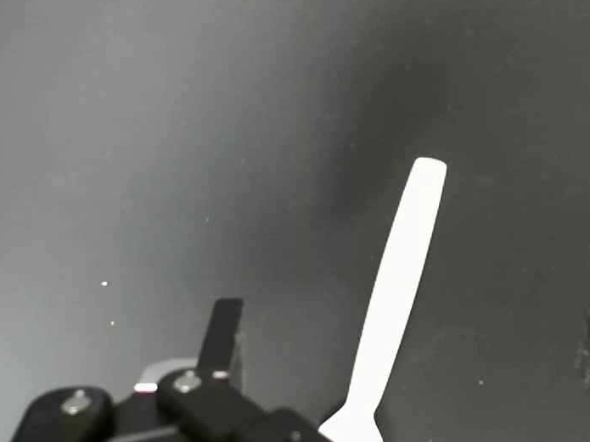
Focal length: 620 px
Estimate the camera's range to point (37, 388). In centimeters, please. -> 23.0 cm
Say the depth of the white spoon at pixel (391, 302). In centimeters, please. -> 21.0 cm
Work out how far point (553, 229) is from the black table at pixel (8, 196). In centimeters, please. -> 17.8 cm
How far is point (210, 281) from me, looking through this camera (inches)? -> 8.3 in
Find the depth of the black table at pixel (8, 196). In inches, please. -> 8.1 in
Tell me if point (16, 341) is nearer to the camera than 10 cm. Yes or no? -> no
